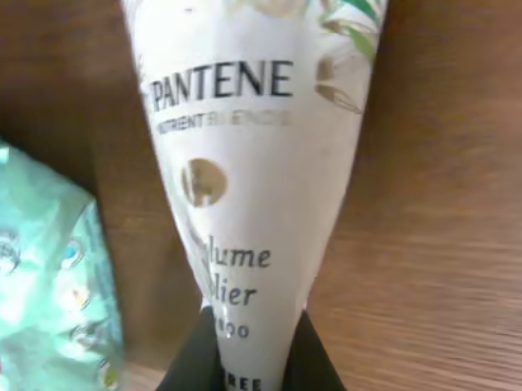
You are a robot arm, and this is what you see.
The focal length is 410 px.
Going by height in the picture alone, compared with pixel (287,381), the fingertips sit higher.
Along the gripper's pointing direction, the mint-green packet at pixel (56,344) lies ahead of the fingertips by 3.8 centimeters.
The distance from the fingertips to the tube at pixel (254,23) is 6.7 centimeters.
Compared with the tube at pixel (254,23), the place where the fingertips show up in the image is lower.
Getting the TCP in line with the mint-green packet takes 7.0 centimeters to the left and 4.6 centimeters down.
